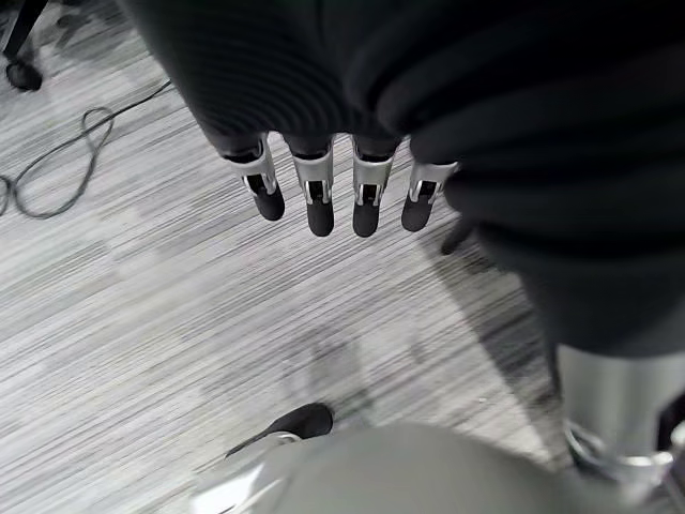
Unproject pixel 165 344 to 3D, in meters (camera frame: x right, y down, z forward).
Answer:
(-0.329, 0.116, 0.591)

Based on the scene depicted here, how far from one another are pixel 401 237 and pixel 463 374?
26.1 cm

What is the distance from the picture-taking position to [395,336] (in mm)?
576

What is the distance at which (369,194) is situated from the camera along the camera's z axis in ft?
0.531

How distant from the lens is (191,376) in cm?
57.7

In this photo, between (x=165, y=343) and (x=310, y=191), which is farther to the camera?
(x=165, y=343)

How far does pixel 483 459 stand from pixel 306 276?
0.485 meters

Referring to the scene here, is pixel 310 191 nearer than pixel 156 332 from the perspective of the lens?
Yes

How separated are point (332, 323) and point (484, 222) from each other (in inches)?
21.03

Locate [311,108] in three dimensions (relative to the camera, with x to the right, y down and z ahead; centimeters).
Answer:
(-0.7, -3.2, 6.3)

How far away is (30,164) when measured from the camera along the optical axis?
0.680m

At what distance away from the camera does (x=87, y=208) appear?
2.146 feet

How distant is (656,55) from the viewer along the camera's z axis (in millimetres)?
35

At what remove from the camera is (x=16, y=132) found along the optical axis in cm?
69.6

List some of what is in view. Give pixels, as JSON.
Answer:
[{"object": "striped grey floor", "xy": [140, 311]}]

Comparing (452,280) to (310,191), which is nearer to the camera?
(310,191)

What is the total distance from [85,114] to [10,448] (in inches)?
25.69

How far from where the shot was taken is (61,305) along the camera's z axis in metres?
0.618
